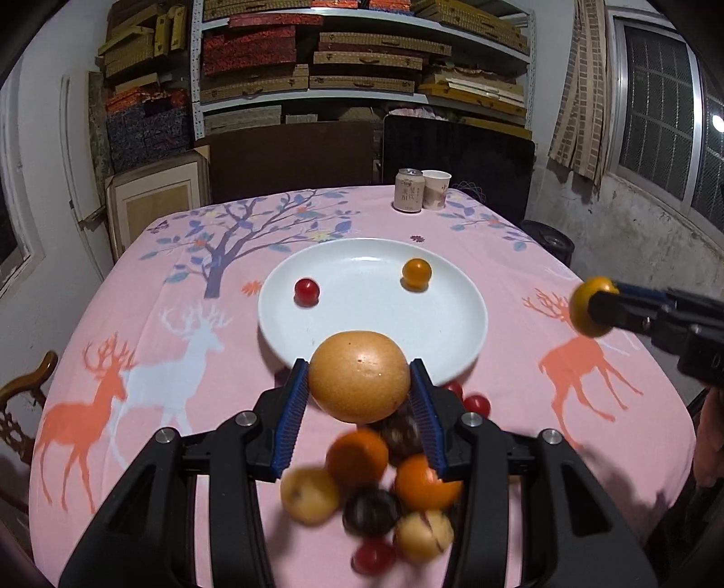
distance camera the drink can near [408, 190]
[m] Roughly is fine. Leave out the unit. 0.56
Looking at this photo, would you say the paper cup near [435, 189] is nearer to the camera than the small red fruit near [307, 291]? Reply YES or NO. NO
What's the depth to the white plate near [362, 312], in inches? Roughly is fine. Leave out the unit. 13
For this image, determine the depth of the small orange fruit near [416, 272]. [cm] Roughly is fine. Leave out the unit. 35
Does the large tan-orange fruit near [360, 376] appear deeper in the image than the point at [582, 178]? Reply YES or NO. NO
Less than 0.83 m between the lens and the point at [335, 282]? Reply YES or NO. YES
